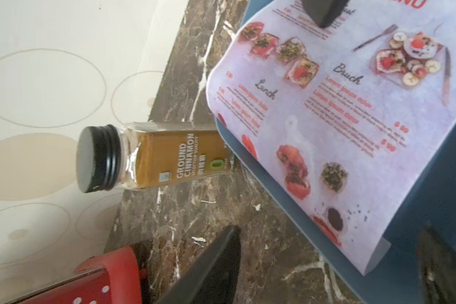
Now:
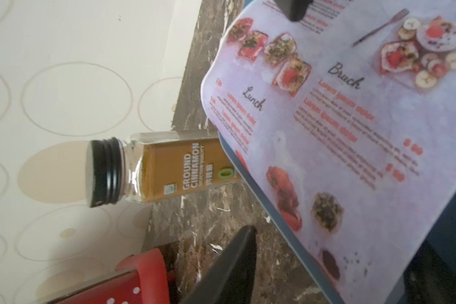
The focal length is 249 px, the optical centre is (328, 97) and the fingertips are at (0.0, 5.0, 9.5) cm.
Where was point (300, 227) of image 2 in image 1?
[307, 193]
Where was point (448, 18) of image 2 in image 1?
[427, 34]
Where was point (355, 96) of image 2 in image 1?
[356, 90]
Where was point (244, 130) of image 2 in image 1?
[255, 116]
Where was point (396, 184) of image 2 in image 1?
[389, 153]
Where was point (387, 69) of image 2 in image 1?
[381, 70]
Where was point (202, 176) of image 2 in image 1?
[195, 165]
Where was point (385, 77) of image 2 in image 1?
[380, 76]
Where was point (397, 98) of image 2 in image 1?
[389, 92]
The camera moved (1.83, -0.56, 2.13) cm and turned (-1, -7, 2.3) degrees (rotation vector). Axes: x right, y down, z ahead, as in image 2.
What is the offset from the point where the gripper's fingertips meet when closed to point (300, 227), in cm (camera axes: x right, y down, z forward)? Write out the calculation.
Match in image 1: (307, 193)
Lens distortion: small
With the camera's turn undone = (307, 193) rotated by (1, 7, -2.3) degrees = (341, 188)
Shift in x = 341 − 300 = 41 px
Pixels from centre = 341 − 328 = 13 px
Depth = (focal length × move right − pixels from centre × move ahead) ÷ shift = (249 × 1.83 − 13 × 2.13) ÷ 41 = (455.67 − 27.69) ÷ 41 = 427.98 ÷ 41 = 10.4 cm
Right of the camera ≈ -1.2 cm
Down from the camera ≈ 5.1 cm
From the fingertips = (right, down, depth) − fingertips = (-1.2, 5.1, 10.4) − (0.0, 5.0, 9.5) = (-1.2, 0.1, 0.9) cm
Between the fingers? maybe
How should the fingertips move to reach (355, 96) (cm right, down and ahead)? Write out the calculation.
Match in image 1: (356, 90)
Lens distortion: small
With the camera's turn undone = (356, 90) rotated by (1, 7, -2.3) degrees = (387, 84)
Shift in x = 387 − 355 = 32 px
Pixels from centre = 387 − 328 = 59 px
Depth = (focal length × move right − pixels from centre × move ahead) ÷ shift = (249 × 1.83 − 59 × 2.13) ÷ 32 = (455.67 − 125.67) ÷ 32 = 330 ÷ 32 = 10.3 cm
Right of the camera = (x − centre x) × depth ÷ focal length = (355 − 328) × 10.3 ÷ 249 = 1.1 cm
Down from the camera = (y − centre y) × depth ÷ focal length = (96 − 97) × 10.3 ÷ 249 = 0.0 cm
From the fingertips = (right, down, depth) − fingertips = (1.1, 0.0, 10.3) − (0.0, 5.0, 9.5) = (1.1, -5.0, 0.8) cm
Between the fingers? no
